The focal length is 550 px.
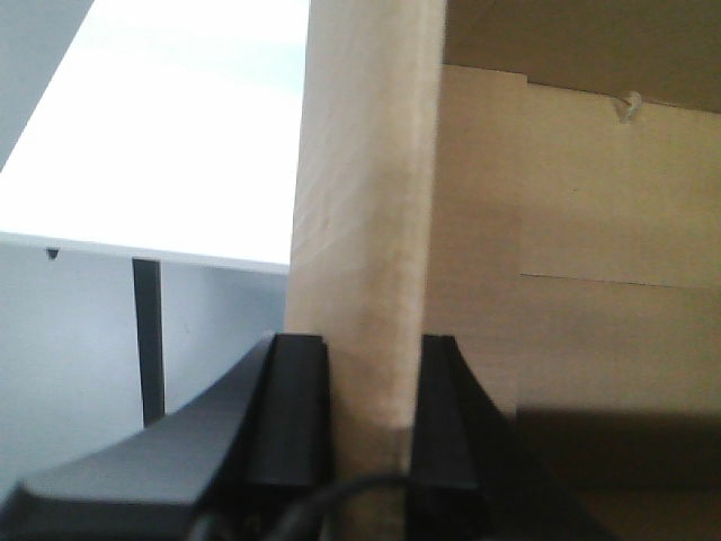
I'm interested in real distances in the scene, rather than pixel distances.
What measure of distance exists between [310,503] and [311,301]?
0.070 metres

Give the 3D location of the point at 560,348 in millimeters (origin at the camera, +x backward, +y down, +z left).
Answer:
(-346, 64, -130)

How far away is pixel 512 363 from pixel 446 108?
15.9 cm

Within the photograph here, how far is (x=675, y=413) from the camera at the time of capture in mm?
361

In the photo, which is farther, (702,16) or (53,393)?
(53,393)

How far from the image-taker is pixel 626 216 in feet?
1.207

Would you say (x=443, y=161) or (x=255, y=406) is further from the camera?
(x=443, y=161)

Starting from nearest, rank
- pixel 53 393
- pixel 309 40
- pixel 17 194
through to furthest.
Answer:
pixel 309 40
pixel 17 194
pixel 53 393

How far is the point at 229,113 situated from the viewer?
24.27 inches

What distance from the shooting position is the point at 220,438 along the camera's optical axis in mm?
74

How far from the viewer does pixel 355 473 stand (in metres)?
0.084

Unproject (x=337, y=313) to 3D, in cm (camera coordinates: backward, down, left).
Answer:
(-10.4, 1.3, 0.2)

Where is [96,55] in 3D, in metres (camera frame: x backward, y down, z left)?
(-0.615, -0.209, 0.280)

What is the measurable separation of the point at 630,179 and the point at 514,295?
0.116 m

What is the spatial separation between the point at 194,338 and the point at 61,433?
35.5 centimetres

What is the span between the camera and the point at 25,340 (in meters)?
1.224

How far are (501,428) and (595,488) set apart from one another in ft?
1.068

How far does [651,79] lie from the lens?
0.357 metres

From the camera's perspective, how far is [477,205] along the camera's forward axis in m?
0.343

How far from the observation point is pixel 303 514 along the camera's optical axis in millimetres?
71

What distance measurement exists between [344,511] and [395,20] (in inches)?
2.99

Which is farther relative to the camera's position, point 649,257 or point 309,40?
point 649,257

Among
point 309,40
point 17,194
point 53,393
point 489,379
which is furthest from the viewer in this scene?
point 53,393
